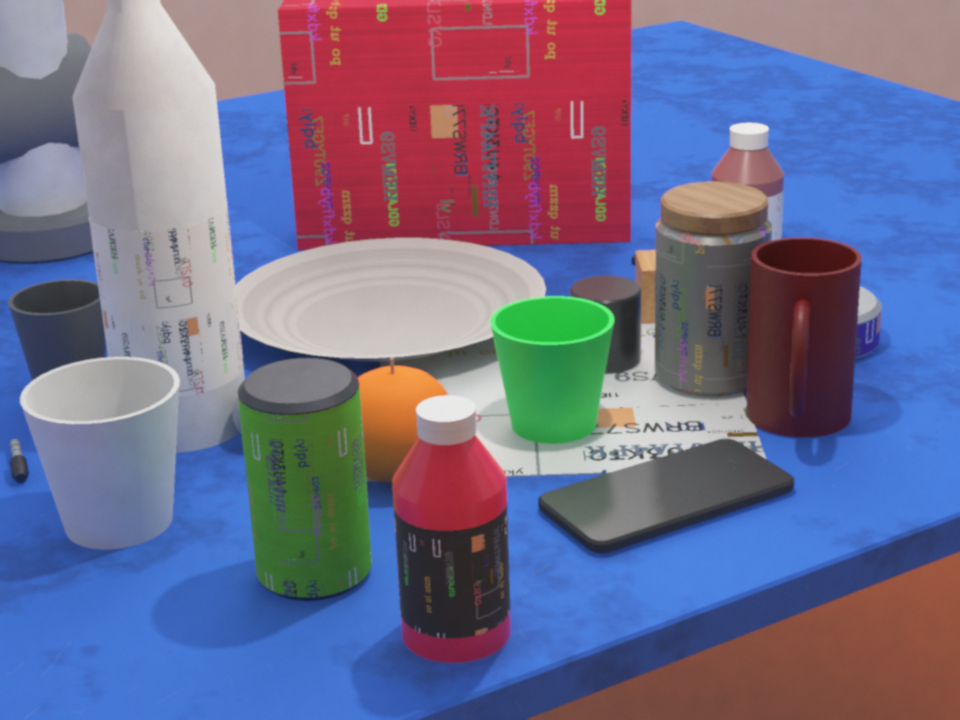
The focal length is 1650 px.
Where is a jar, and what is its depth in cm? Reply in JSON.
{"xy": [706, 285], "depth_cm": 109.8}
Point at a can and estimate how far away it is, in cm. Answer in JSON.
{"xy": [306, 478], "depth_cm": 88.3}
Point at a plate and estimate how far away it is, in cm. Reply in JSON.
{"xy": [382, 298], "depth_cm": 131.3}
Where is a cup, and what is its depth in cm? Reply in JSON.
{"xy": [59, 329], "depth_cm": 112.3}
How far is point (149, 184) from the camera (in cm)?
101.5
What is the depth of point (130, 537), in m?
0.98
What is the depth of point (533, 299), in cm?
110.8
